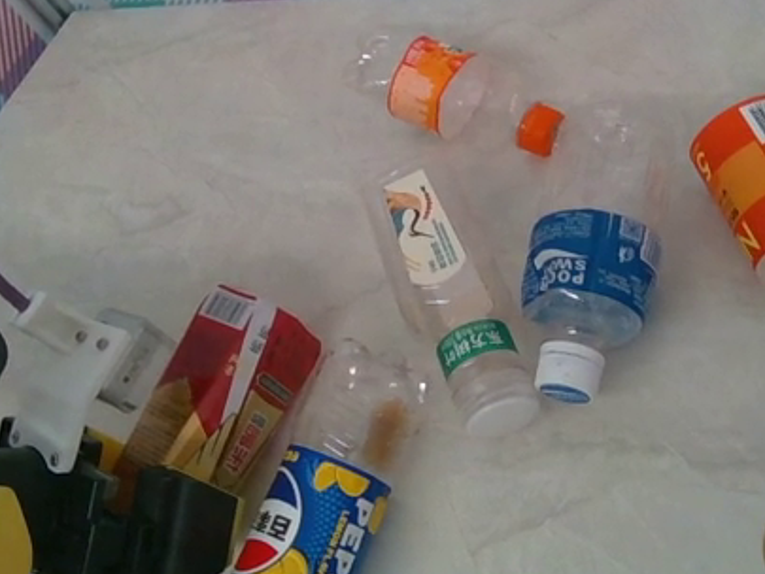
In this image, would the blue Pepsi bottle seen at 297,533 be right or left of the orange-labelled bottle seen at 429,84? -> left
Is the red-and-tan labelled bottle seen at 225,388 within reach for the gripper fingertips if they can only go 660 mm in a straight line? Write 1 for yes and 0 for no. -> 1
